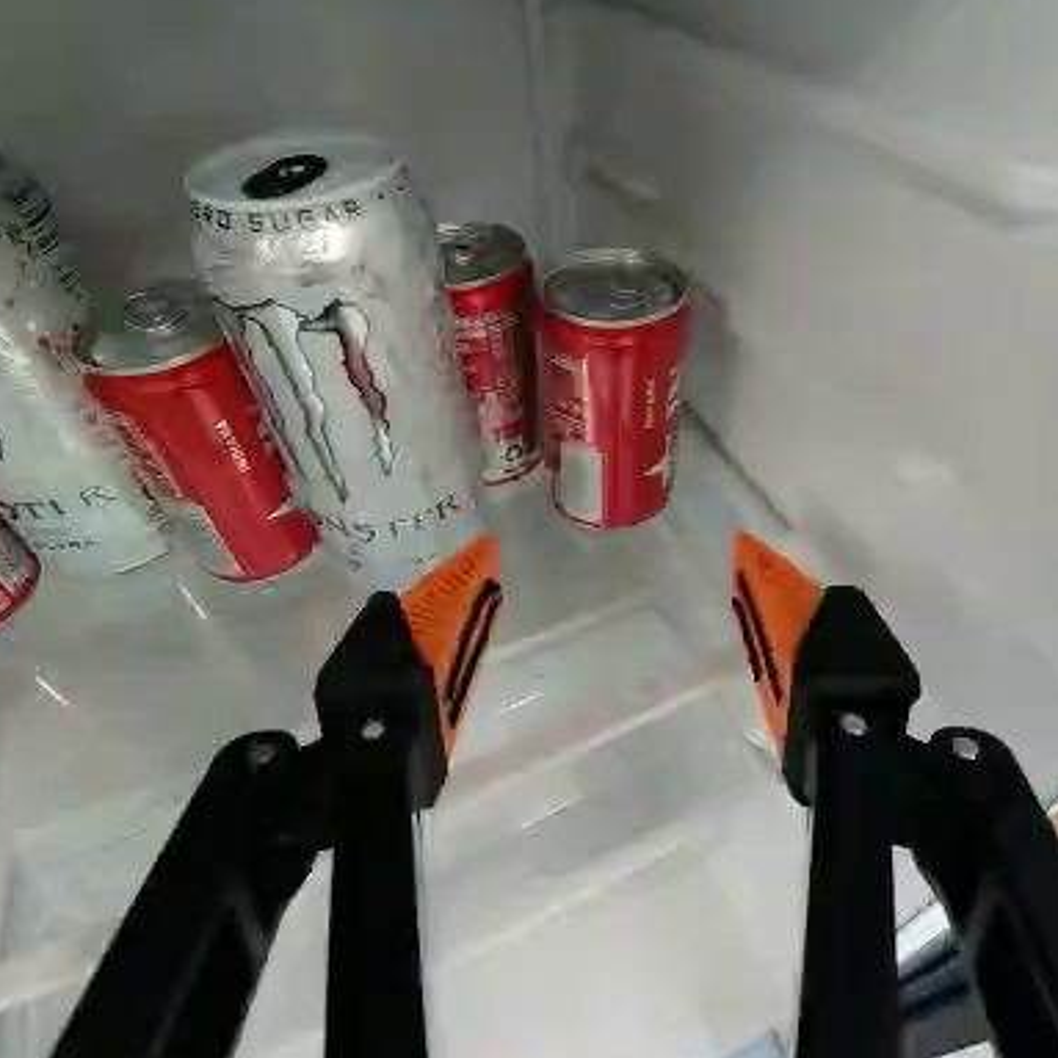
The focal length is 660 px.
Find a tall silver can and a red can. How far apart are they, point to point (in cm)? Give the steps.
Tall silver can: at (343, 366), depth ~ 18.5 cm
Red can: at (617, 388), depth ~ 23.3 cm
Difference across the image ~ 7.7 cm
Depth difference = 23.3 - 18.5 = 4.8 cm
Distance = sqrt(difference across the image**2 + depth difference**2) = sqrt(7.7**2 + 4.8**2) = 9.1 cm
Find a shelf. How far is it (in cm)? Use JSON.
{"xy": [575, 819], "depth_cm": 36.9}
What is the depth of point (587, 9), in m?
0.30
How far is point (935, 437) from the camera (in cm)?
19.8
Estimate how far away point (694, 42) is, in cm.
24.1
